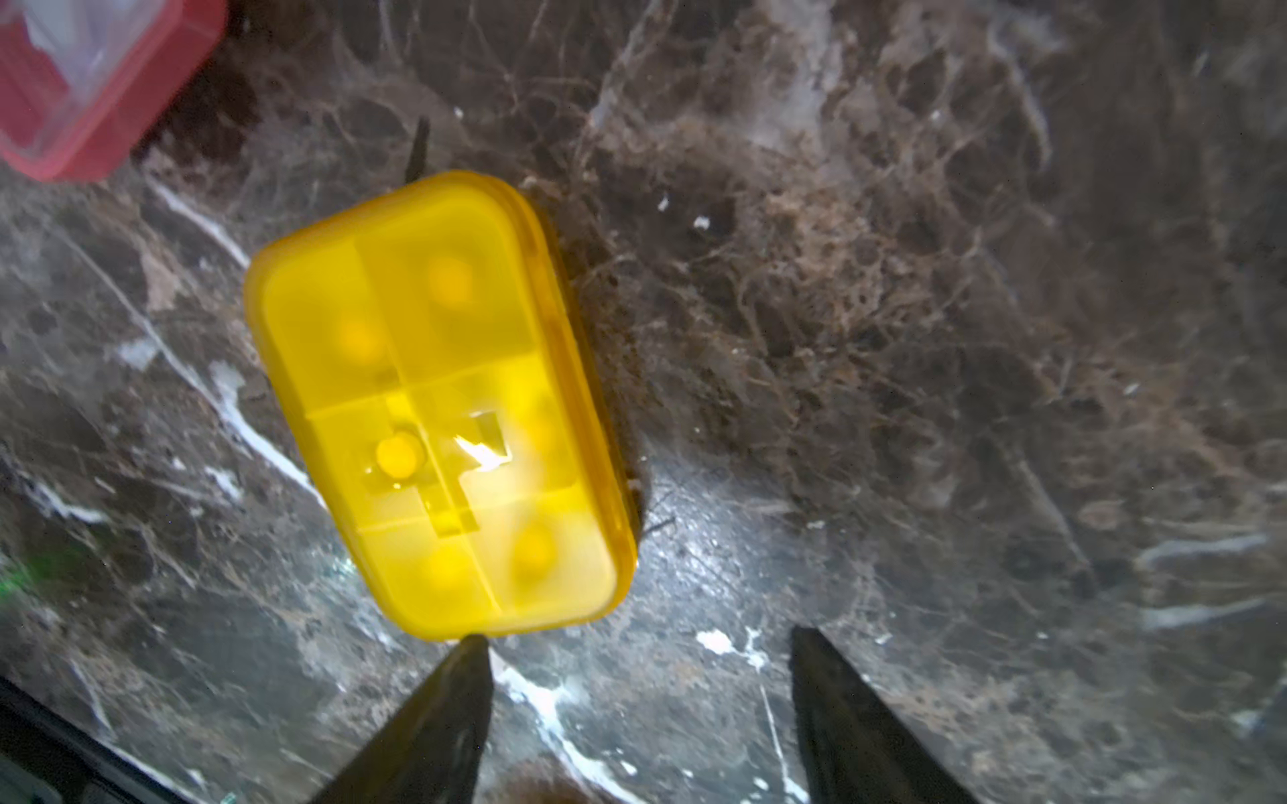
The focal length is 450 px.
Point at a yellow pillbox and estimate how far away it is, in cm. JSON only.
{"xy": [439, 403], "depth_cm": 10.0}
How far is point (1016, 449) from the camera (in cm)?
10.2
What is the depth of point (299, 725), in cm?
16.7
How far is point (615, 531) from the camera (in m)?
0.10
